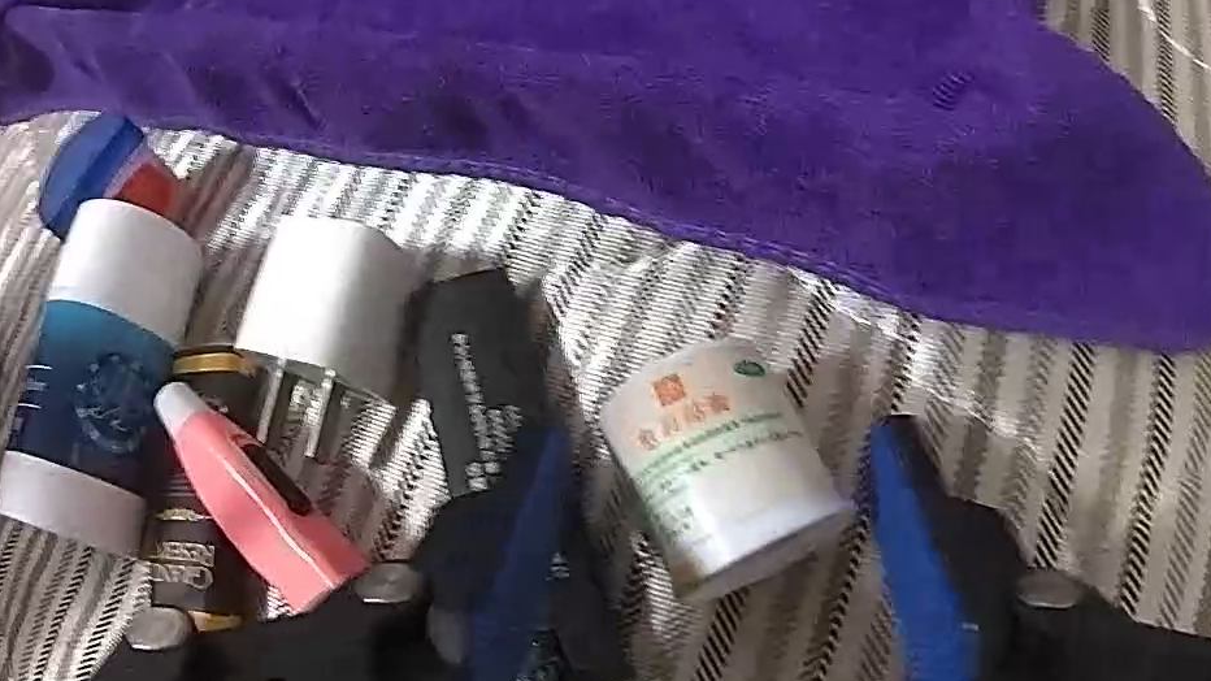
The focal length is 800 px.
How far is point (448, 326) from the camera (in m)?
0.14
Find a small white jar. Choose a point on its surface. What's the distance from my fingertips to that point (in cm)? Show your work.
Where the fingertips would meet: pixel (728, 451), depth ≈ 12.9 cm
Small white jar: pixel (725, 476), depth ≈ 10.2 cm
Forward = object depth − fingertip depth = 10.2 − 12.9 = -2.7 cm
Right of the fingertips ≈ -0.1 cm
Down from the fingertips ≈ -0.4 cm
Distance = √(forward² + right² + down²) = √((-2.7)² + (-0.1)² + (-0.4)²) = 2.7 cm
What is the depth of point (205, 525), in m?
0.12
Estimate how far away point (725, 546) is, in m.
0.10
